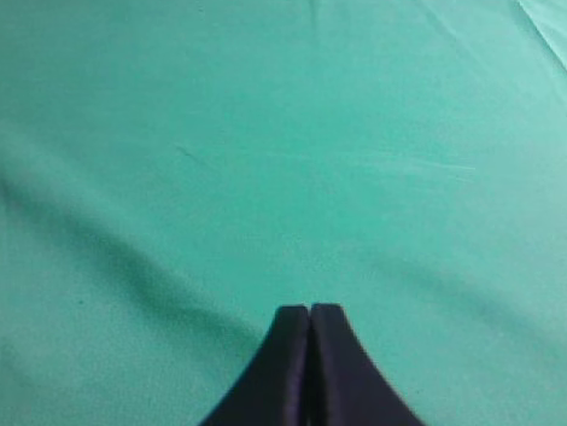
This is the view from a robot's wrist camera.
- Which one is farther, camera-wise: the spot at x=58, y=216 or the spot at x=436, y=416? Answer in a sentence.
- The spot at x=58, y=216 is the farther one.
- Is the spot at x=411, y=158 or is the spot at x=79, y=330 the farther one from the camera? Answer in a sentence.
- The spot at x=411, y=158 lies farther out.
- Distance of the spot at x=13, y=327 from the lens (metres)? Answer in a sentence.
- It's 0.275 meters away.
- please estimate depth for the spot at x=94, y=226
(in metres) Tell me briefly.
- Approximately 0.323 meters.
- The spot at x=436, y=416 to the spot at x=220, y=194, how far (metres)? Tell me briefly.
- Close to 0.173 meters.
- Based on this photo, what's the distance between the spot at x=94, y=226 and the spot at x=79, y=330 (metres)? Tell me briefly.
- Somewhere around 0.068 meters.
- Can you tell how far the spot at x=220, y=194 is from the camera (metres)? Answer in a sentence.
- That's 0.352 meters.
- what is distance between the spot at x=411, y=158 and the spot at x=13, y=327
(in metres) Tell me briefly.
- About 0.251 meters.
